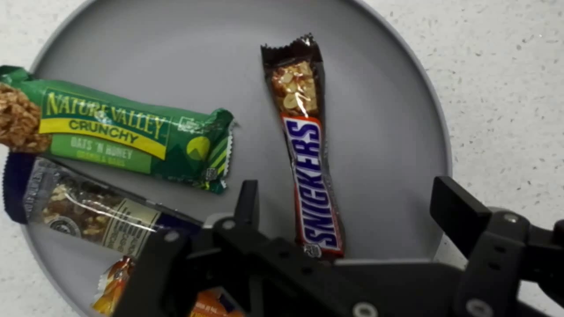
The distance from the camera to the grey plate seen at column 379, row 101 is 19.3 centimeters.
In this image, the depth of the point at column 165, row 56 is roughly 18.9 centimeters.
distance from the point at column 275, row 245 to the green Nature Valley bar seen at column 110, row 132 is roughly 12.4 centimeters
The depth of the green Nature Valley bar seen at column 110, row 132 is 17.1 centimeters.
